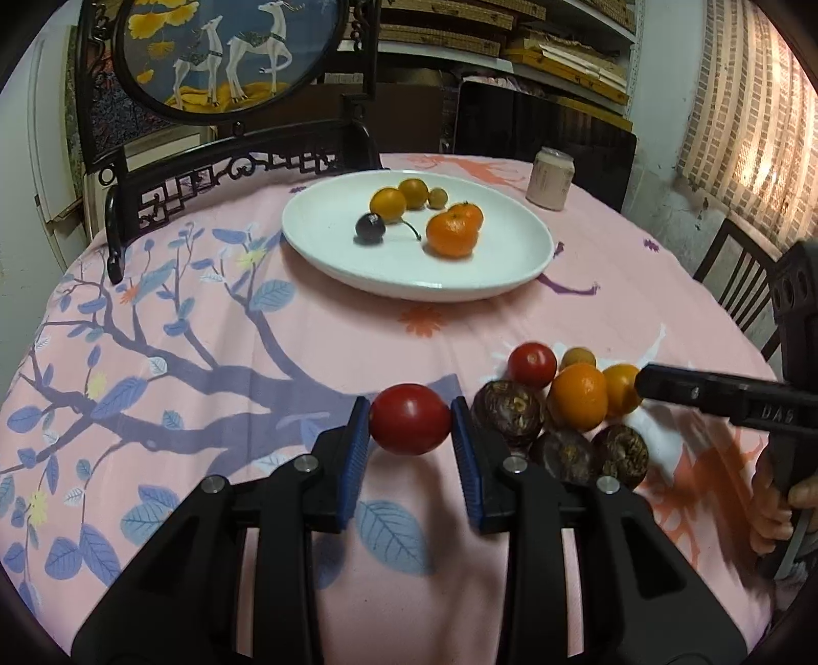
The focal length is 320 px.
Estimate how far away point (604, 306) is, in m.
0.26
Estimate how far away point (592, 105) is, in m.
1.05
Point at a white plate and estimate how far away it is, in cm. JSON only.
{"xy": [515, 245], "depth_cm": 29.7}
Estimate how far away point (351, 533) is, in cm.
11.5
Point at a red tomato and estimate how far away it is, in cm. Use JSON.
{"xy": [410, 421], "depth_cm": 10.8}
